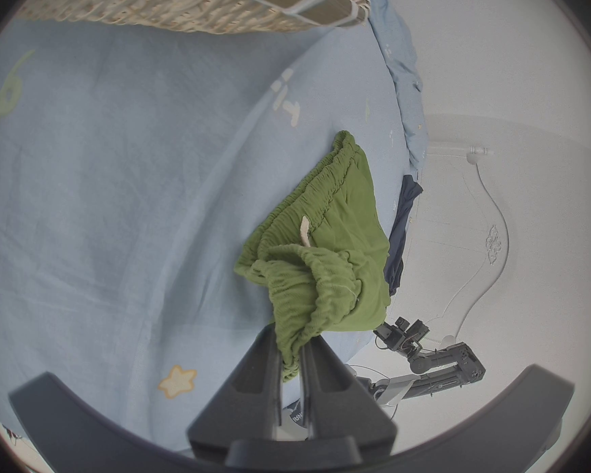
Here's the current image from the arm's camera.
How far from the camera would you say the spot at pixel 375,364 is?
It's about 0.828 meters away.
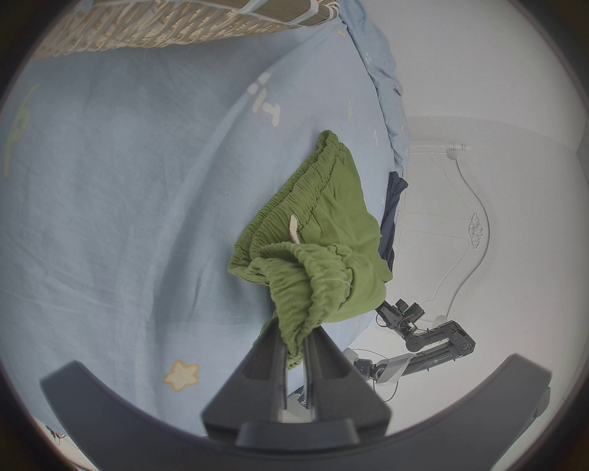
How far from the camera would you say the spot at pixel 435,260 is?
It's about 0.766 meters away.
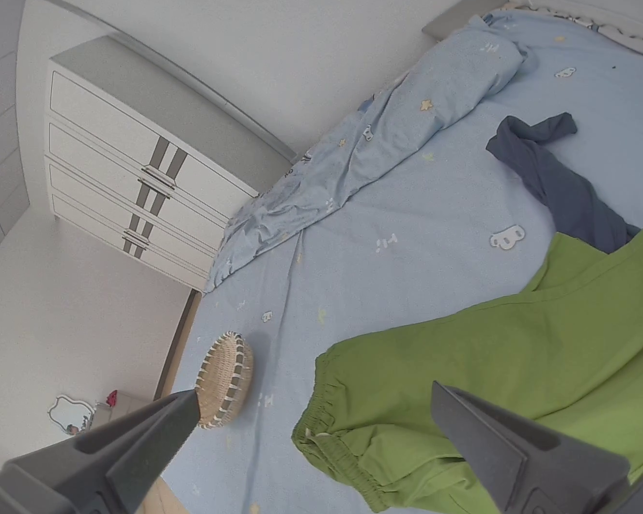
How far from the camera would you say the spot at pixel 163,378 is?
It's about 2.702 meters away.
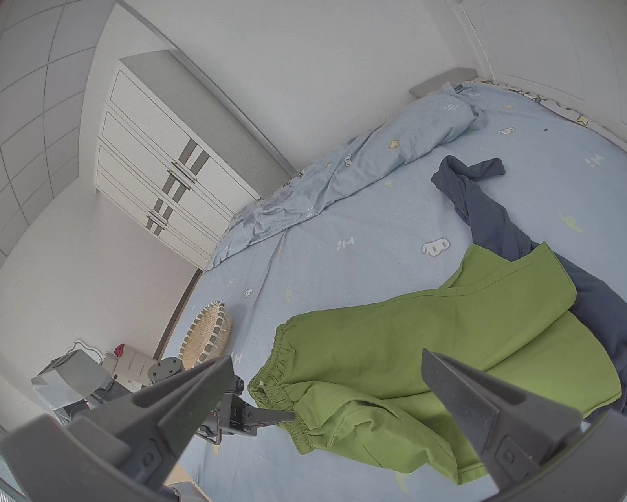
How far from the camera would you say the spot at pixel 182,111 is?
It's about 1.070 meters away.
